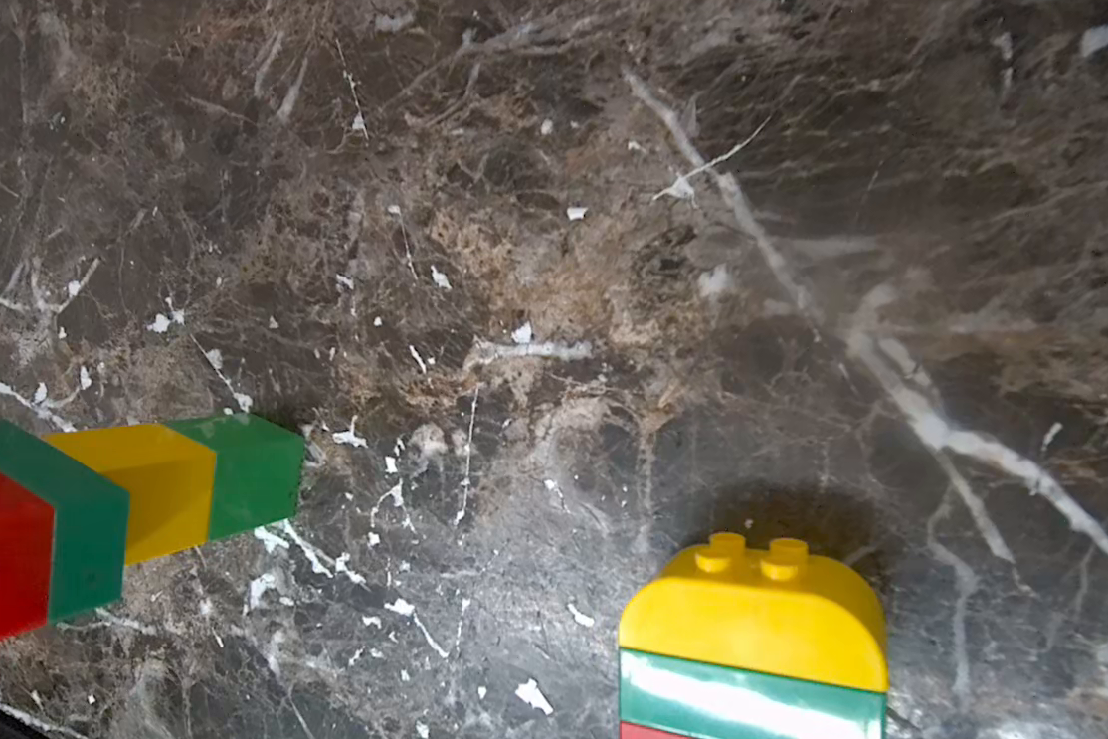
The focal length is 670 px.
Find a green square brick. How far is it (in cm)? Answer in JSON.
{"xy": [84, 498], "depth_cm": 17.8}
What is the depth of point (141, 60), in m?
0.277
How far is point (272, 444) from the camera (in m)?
0.247
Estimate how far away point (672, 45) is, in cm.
18.4
